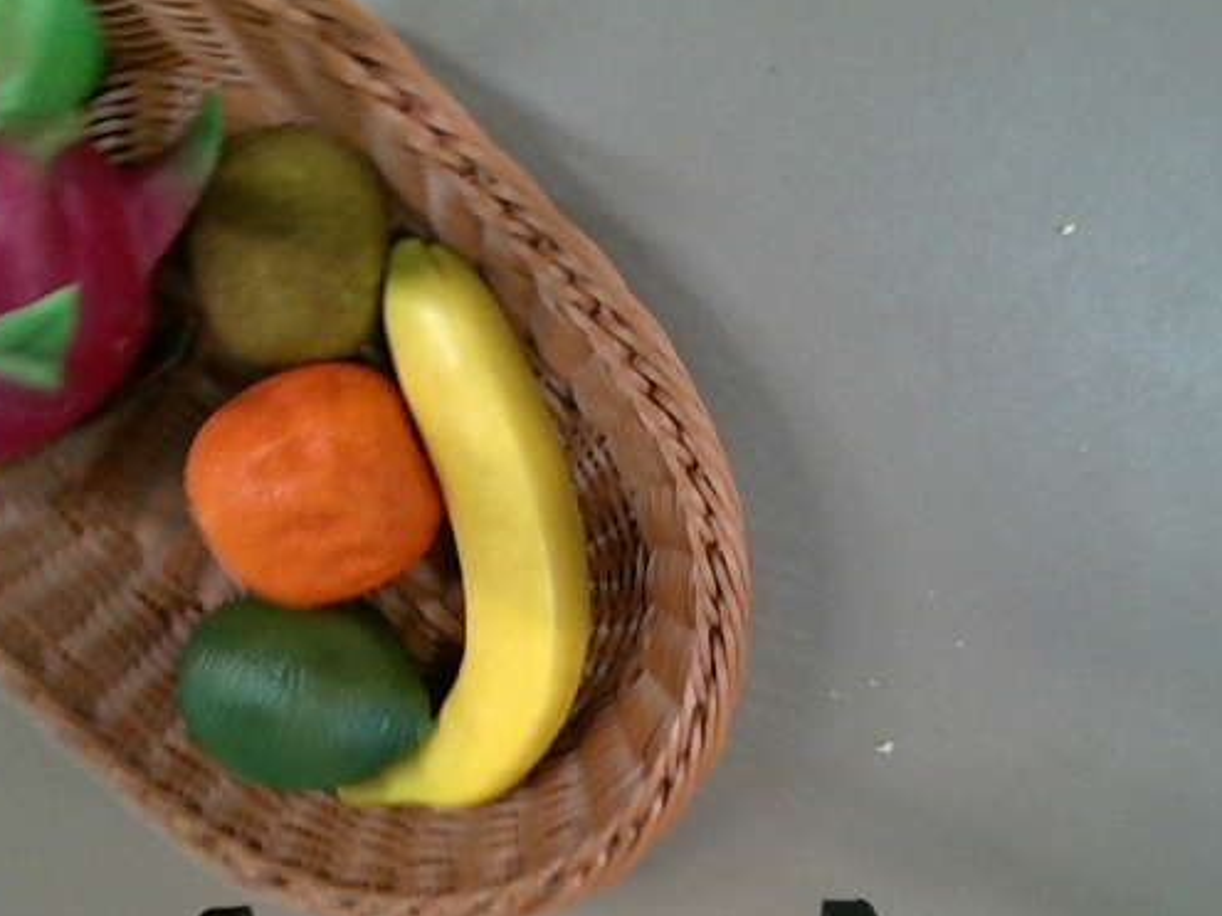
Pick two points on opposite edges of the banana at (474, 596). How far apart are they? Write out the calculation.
Physical size: about 16.3 cm
Endpoints: (456, 805), (501, 308)
Size in pixels = sqrt((501 - 456)^2 + (805 - 308)^2) = 499 px
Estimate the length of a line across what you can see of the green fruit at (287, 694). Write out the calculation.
Physical size: about 7.7 cm
Endpoints: (178, 689), (427, 701)
Size in pixels = sqrt((427 - 178)^2 + (701 - 689)^2) = 249 px
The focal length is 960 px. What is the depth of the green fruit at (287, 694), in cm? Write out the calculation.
Distance from the camera = focal length * physical size / size in pixels = 960 * 7.7 / 249 = 29.7 cm
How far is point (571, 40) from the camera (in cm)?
28.8
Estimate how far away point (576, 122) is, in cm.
29.5
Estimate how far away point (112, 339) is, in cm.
26.2
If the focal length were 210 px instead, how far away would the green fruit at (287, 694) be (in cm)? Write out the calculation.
Distance from the camera = focal length * physical size / size in pixels = 210 * 7.7 / 249 = 6.5 cm
